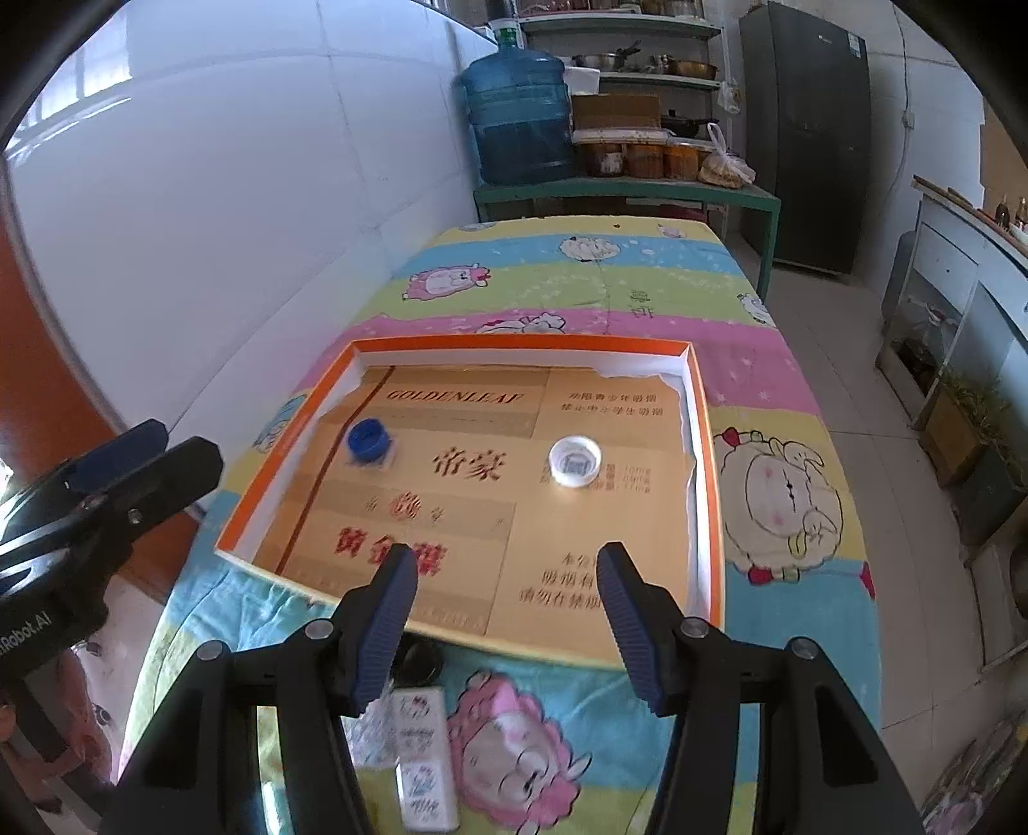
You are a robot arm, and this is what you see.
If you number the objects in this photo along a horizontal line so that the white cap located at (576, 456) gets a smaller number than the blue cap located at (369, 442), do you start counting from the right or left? right
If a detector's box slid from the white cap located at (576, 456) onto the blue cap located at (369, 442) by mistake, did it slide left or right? left
